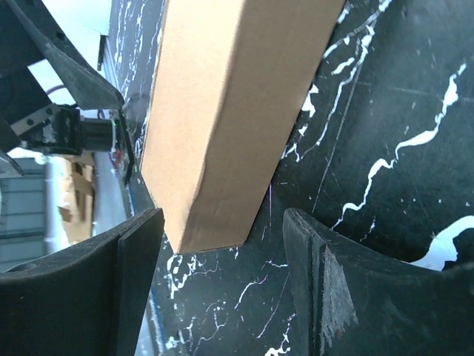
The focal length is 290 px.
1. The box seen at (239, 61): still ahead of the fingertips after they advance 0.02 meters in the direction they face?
yep
